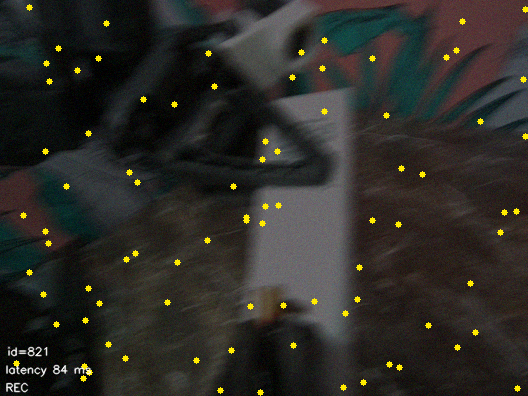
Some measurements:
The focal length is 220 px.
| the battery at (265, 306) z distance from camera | 3.4 inches |
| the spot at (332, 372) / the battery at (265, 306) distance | 1.4 inches |
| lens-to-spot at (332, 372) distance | 3.3 inches |
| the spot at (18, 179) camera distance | 17.1 inches |
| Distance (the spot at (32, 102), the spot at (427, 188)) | 17.9 inches |
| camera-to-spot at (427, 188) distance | 13.8 inches |
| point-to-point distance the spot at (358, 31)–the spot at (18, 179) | 30.7 inches |
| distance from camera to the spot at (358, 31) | 21.0 inches |
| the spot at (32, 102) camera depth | 5.5 inches |
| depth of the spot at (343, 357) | 3.3 inches |
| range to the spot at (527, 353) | 7.6 inches |
